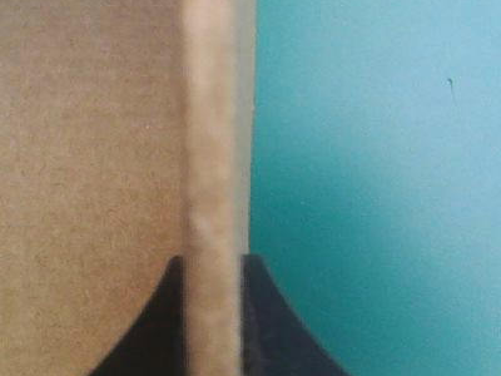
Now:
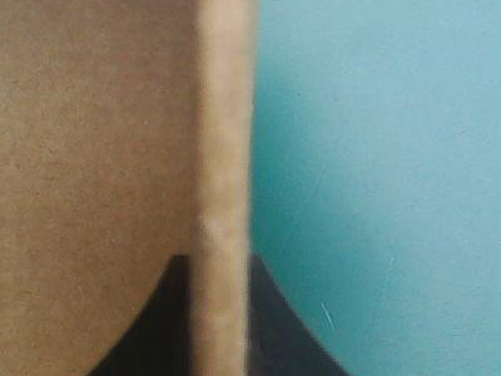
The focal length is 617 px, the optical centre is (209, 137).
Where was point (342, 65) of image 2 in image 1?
[324, 147]
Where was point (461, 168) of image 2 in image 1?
[417, 243]
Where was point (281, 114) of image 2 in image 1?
[270, 183]
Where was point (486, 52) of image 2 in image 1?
[446, 144]
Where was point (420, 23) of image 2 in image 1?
[392, 116]
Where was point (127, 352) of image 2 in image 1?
on the gripper
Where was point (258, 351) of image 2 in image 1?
on the gripper
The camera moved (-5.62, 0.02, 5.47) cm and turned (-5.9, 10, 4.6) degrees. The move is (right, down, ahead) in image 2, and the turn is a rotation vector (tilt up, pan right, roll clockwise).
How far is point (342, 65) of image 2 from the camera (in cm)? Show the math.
Match in image 1: (324, 147)
Lens distortion: small
With the camera's turn undone = (324, 147) rotated by (5.9, -10, -4.6) degrees = (213, 79)
Shift in x = 213 - 342 = -129 px
Pixels from centre = 213 - 209 = 4 px
Depth = (focal length * move right - pixels from centre * move ahead) / shift = (617 * (-5.62) - 4 * 5.47) / (-129) = (-3467.54 - 21.88) / (-129) = -3489.42 / (-129) = 27.0 cm
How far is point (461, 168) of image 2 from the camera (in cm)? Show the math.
Match in image 1: (417, 243)
Lens distortion: small
With the camera's turn undone = (417, 243) rotated by (5.9, -10, -4.6) degrees = (306, 163)
Shift in x = 306 - 461 = -155 px
Pixels from centre = 306 - 209 = 97 px
Depth = (focal length * move right - pixels from centre * move ahead) / shift = (617 * (-5.62) - 97 * 5.47) / (-155) = (-3467.54 - 530.59) / (-155) = -3998.13 / (-155) = 25.8 cm
